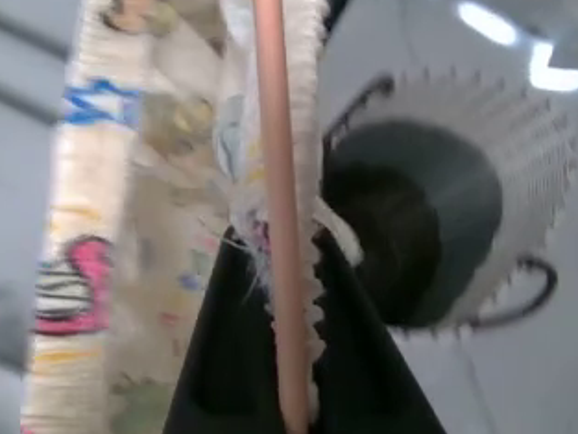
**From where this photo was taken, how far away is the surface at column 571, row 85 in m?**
1.522 meters

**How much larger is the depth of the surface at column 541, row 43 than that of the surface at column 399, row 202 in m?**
0.317 meters

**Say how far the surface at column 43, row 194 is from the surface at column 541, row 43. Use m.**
1.209 meters

